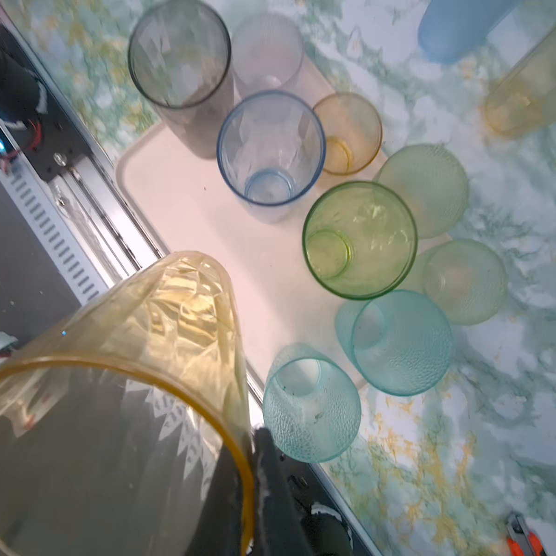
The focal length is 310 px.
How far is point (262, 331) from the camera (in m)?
0.369
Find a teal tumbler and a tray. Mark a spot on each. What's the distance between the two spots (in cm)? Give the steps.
Teal tumbler: pixel (393, 331), depth ≈ 25.0 cm
Tray: pixel (174, 188), depth ≈ 38.3 cm
Gap in the image plane ≈ 24.7 cm
Depth gap = 38.3 - 25.0 = 13.3 cm
Straight-line distance = sqrt(gap in the image plane^2 + depth gap^2) = sqrt(24.7^2 + 13.3^2) = 28.1 cm
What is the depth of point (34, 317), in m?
0.393
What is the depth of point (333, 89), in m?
0.377
